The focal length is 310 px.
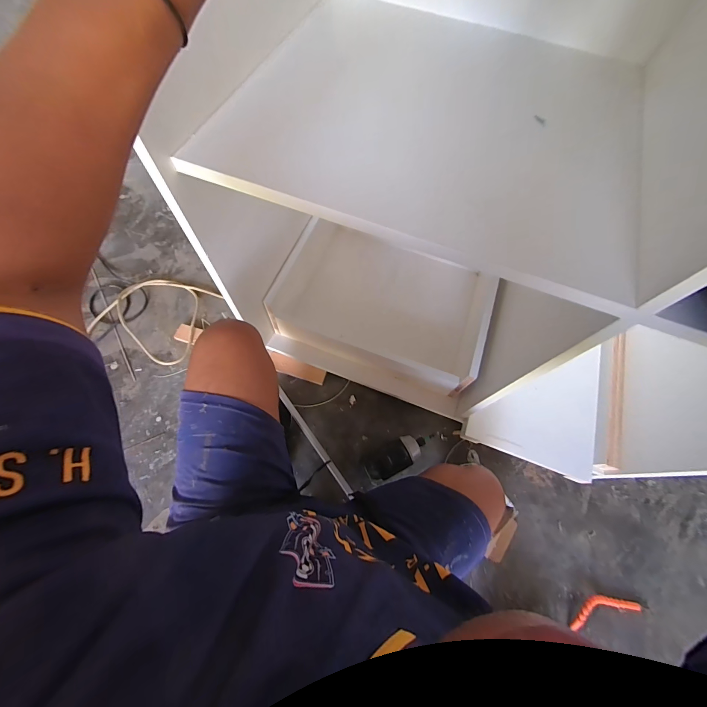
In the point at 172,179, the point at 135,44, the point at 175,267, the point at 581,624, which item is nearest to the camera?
the point at 135,44

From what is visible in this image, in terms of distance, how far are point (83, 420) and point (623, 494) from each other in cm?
117.8

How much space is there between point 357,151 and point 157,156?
26.9cm

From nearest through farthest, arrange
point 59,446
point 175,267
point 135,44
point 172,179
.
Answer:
point 59,446 < point 135,44 < point 172,179 < point 175,267

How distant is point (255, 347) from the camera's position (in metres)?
0.519

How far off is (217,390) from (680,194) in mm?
604

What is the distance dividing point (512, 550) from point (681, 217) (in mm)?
797

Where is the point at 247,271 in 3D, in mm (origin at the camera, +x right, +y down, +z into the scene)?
(-217, -169, 643)

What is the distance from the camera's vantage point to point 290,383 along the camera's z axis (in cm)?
91.7

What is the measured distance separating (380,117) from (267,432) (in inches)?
20.39

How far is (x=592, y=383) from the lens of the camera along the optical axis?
33.09 inches

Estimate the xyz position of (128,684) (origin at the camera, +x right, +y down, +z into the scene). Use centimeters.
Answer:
(-7.8, 11.5, 10.9)

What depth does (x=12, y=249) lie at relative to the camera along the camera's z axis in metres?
0.162

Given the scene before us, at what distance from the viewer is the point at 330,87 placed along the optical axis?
462 millimetres

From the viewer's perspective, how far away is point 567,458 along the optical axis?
2.566 ft

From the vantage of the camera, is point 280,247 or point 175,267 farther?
point 175,267

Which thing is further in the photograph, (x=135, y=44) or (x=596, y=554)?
(x=596, y=554)

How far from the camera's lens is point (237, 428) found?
1.537 ft

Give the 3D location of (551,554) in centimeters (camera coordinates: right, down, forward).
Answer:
(50.1, 50.9, 79.4)

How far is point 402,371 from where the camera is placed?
2.811ft

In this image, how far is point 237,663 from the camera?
13.6 cm

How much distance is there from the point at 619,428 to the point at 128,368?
136.5 centimetres

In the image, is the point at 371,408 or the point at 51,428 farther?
the point at 371,408
